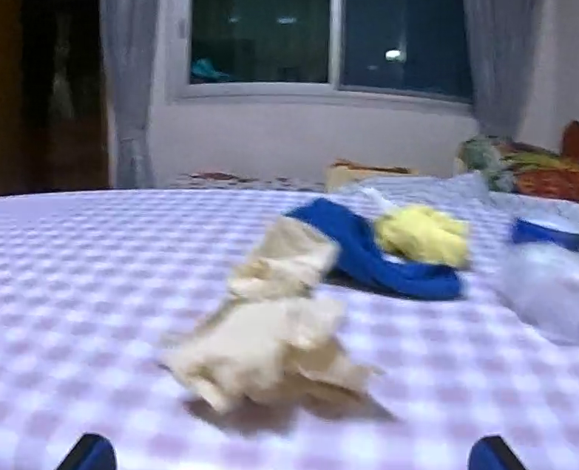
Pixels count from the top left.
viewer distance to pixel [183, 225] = 0.5 m
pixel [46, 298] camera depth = 0.3 m
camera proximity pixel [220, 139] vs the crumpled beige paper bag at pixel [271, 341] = the crumpled beige paper bag at pixel [271, 341]
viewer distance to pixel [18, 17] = 2.3 m
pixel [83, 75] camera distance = 2.6 m
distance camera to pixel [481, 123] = 2.2 m
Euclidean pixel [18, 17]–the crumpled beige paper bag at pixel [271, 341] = 3.2 m
